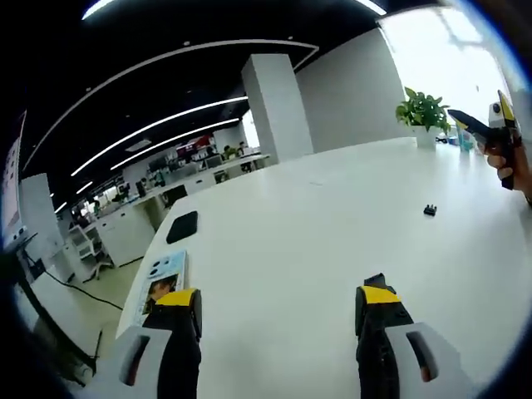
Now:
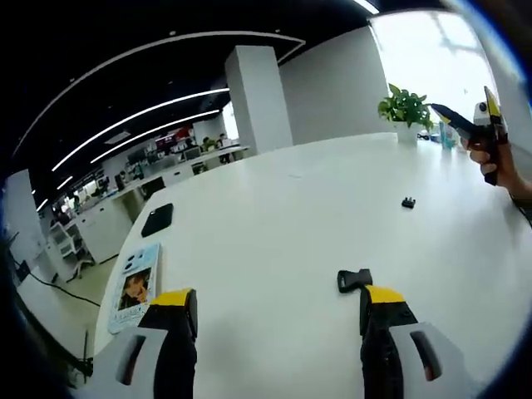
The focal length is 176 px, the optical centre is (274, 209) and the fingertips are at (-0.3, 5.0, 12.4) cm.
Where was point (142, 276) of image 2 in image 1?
[168, 282]
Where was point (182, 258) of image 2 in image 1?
[208, 266]
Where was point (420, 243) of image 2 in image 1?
[438, 249]
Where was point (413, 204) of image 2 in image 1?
[434, 211]
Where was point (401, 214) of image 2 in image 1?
[422, 222]
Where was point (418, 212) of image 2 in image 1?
[437, 218]
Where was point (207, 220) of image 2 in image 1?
[232, 229]
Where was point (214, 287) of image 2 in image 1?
[232, 292]
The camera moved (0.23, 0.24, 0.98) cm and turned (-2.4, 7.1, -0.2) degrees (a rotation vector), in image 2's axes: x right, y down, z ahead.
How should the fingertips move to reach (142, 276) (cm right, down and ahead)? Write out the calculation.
Match in image 1: (168, 282)
Lens distortion: too large to triangulate
Estimated depth ≈ 16.7 cm
Right of the camera ≈ -16.9 cm
Down from the camera ≈ 8.5 cm
Offset = (right, down, depth) − fingertips = (-16.9, 8.5, 16.7) − (-0.3, 5.0, 12.4) = (-16.6, 3.5, 4.3) cm
Between the fingers? no
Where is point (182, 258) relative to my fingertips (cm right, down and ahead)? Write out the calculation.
Match in image 1: (208, 266)
Lens distortion: too large to triangulate
Estimated depth ≈ 20.7 cm
Right of the camera ≈ -12.4 cm
Down from the camera ≈ 6.6 cm
Offset = (right, down, depth) − fingertips = (-12.4, 6.6, 20.7) − (-0.3, 5.0, 12.4) = (-12.1, 1.6, 8.3) cm
Between the fingers? no
